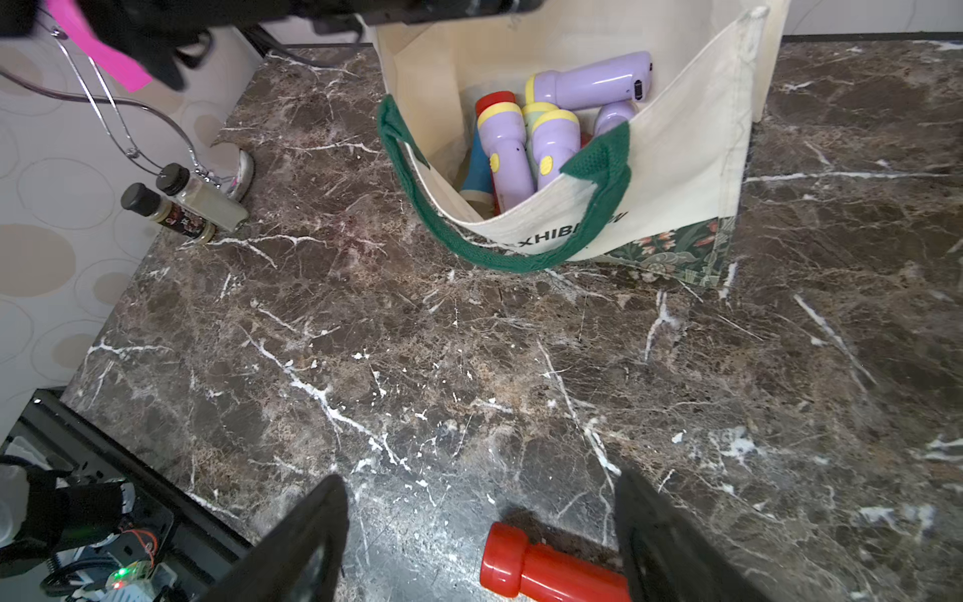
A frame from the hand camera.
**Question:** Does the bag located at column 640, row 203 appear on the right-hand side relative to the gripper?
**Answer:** yes

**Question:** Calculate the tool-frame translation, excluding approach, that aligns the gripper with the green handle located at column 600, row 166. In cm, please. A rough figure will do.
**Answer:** right: 6 cm / up: 7 cm

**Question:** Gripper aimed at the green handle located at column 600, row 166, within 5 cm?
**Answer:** no

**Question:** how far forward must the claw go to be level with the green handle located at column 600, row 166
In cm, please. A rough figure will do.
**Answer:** 12 cm

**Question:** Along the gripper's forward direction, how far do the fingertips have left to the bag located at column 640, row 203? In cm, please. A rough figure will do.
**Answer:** 17 cm

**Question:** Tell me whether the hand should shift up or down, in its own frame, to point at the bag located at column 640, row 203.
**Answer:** up

